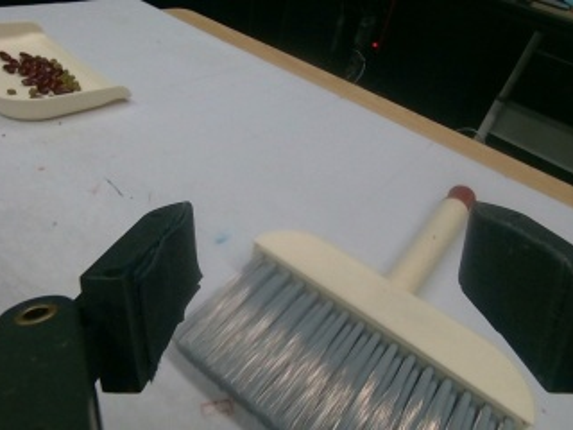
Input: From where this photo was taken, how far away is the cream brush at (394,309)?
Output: About 7.9 inches.
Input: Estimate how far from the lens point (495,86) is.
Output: About 58.8 inches.
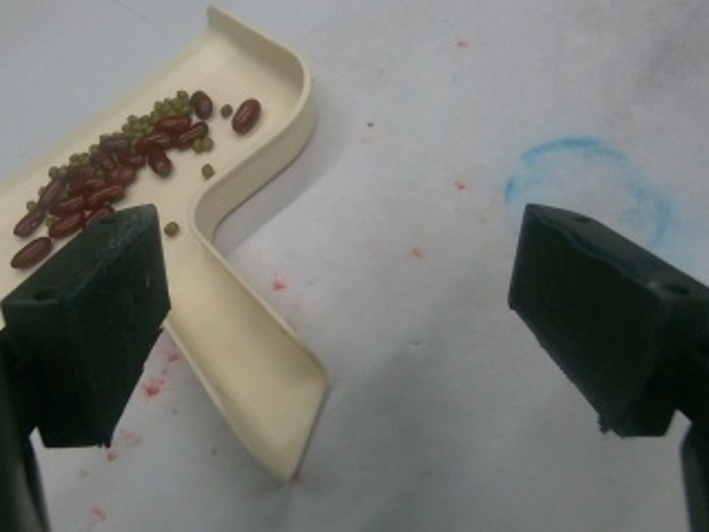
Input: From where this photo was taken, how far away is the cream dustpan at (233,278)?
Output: About 6.3 inches.
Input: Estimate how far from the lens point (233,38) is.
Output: About 8.5 inches.
